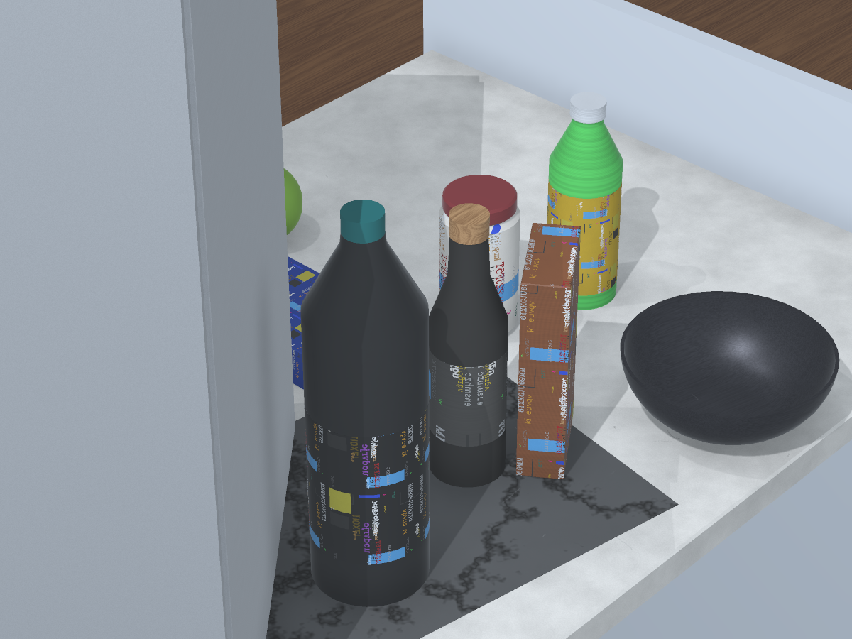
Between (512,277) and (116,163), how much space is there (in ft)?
2.395

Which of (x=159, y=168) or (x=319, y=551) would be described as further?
(x=319, y=551)

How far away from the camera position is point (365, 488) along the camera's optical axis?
1.629m

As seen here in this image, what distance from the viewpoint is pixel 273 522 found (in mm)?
1705

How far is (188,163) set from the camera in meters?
1.250

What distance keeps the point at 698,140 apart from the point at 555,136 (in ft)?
0.473

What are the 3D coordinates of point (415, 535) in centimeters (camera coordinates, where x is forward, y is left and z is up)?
(167.5, 0.7, -15.5)

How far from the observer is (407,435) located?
1.616 meters

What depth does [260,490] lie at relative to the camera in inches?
63.18

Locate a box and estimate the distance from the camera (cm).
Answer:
(547, 350), 174.5 cm

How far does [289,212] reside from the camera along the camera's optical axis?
2061 mm

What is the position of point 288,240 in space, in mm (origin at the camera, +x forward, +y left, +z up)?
(2099, 124, 71)

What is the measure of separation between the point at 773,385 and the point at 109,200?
31.14 inches

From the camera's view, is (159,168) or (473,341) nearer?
(159,168)

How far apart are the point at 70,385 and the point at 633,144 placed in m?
1.007

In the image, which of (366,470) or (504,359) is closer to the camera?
(366,470)

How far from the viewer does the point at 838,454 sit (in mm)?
2238

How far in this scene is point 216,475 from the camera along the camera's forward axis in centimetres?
138.2
